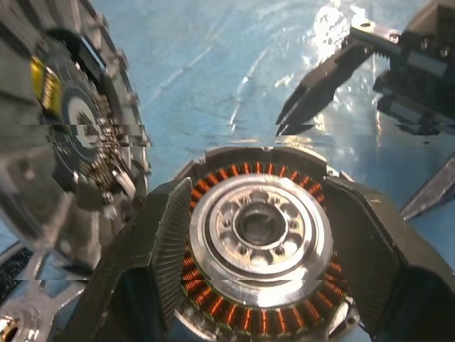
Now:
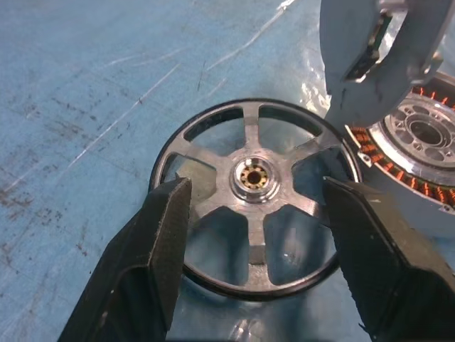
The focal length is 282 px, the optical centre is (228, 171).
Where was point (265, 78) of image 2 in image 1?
hidden
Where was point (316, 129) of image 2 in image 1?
hidden
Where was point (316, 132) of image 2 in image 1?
hidden
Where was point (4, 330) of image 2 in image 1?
out of view
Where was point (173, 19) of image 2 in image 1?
hidden
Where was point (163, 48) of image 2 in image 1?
hidden
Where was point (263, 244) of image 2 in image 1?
out of view
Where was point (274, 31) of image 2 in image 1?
[149, 116]
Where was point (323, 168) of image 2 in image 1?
hidden
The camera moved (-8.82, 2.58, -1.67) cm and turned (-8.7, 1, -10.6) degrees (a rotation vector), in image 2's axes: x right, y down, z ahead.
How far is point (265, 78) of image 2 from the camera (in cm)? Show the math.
In image 1: hidden, so can't triangulate
Estimated depth ≈ 18.6 cm
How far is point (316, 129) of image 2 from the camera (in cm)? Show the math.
In image 1: hidden, so can't triangulate
Estimated depth ≈ 12.9 cm
